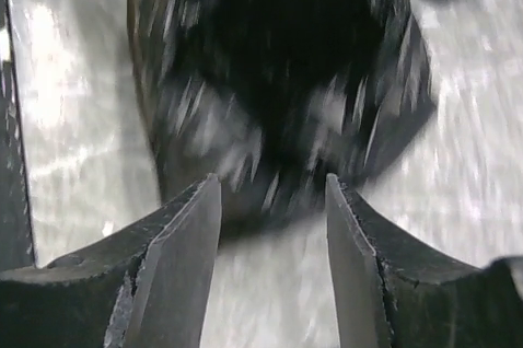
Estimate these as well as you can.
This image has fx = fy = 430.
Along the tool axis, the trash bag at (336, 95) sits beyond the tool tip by 4.9 inches.
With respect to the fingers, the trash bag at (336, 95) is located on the right.
